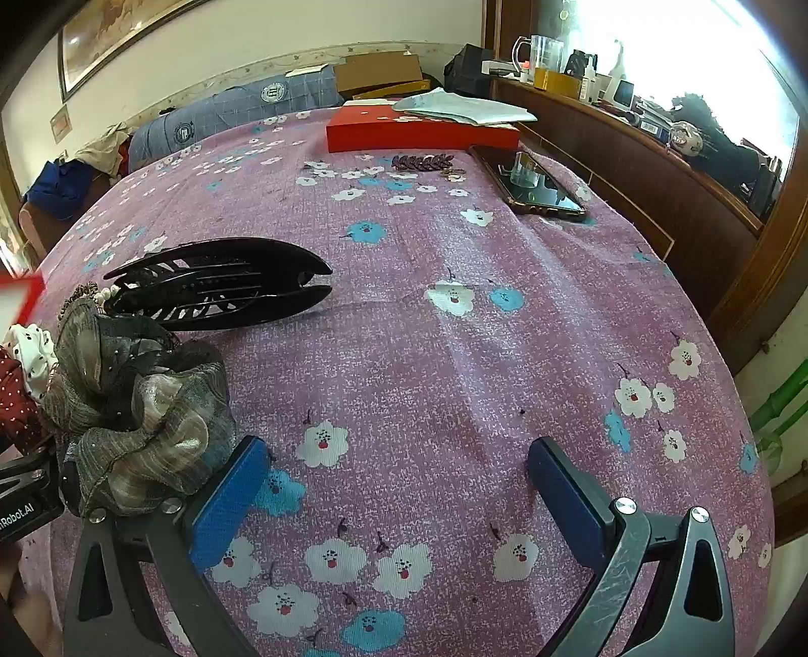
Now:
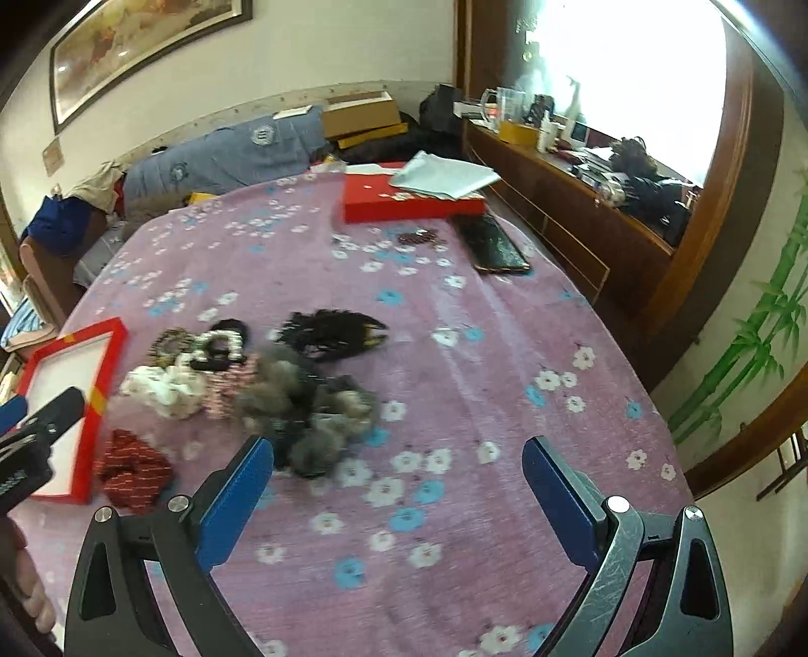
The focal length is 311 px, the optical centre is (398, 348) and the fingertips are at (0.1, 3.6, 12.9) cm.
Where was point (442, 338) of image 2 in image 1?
[446, 301]
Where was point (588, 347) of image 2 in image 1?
[690, 343]
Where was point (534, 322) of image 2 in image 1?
[605, 290]
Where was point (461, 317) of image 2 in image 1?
[482, 268]
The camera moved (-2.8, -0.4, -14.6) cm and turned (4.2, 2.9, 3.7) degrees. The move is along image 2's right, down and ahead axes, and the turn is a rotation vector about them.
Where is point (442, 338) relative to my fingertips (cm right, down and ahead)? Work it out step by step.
In image 1: (446, 301)
Lens distortion: small
Corrected for the turn = (446, 301) rotated by (-4.2, -2.9, -3.7) degrees = (427, 322)
Disparity in y = 322 - 338 = -16 px
Pixels from centre = 322 - 348 = -26 px
Depth = (focal length · move down - pixels from centre · move ahead) / disparity = (311 · (-0.4) - (-26) · (-14.6)) / (-16) = (-124.4 - 379.6) / (-16) = -504 / (-16) = 31.5 cm
Right of the camera = (x - centre x) · depth / focal length = (442 - 398) · 31.5 / 311 = 4.5 cm
Down from the camera = (y - centre y) · depth / focal length = (338 - 348) · 31.5 / 311 = -1.0 cm
Offset = (right, down, depth) - fingertips = (4.5, -1.0, 31.5) - (0.1, 3.6, 12.9) = (4.4, -4.6, 18.6) cm
Between the fingers? no
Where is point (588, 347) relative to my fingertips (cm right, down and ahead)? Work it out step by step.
In image 1: (690, 343)
Lens distortion: too large to triangulate
Depth by eye ≈ 28.9 cm
Right of the camera ≈ 20.4 cm
Down from the camera ≈ -0.1 cm
Offset = (right, down, depth) - fingertips = (20.4, -0.1, 28.9) - (0.1, 3.6, 12.9) = (20.3, -3.7, 16.0) cm
Between the fingers? no
